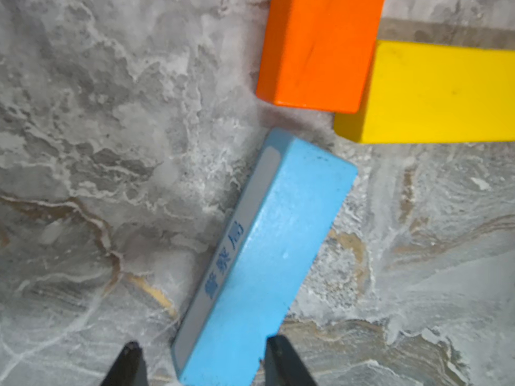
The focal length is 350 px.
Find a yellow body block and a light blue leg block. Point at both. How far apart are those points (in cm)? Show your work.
Yellow body block: at (441, 92), depth ≈ 11.2 cm
Light blue leg block: at (297, 187), depth ≈ 10.9 cm
Gap across the image ≈ 5.4 cm
Depth gap = 11.2 − 10.9 = 0.3 cm
Distance = √(gap across the image² + depth gap²) = √(5.4² + 0.3²) = 5.4 cm
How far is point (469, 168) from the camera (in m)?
0.147
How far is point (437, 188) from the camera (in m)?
0.145
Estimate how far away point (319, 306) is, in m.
0.146
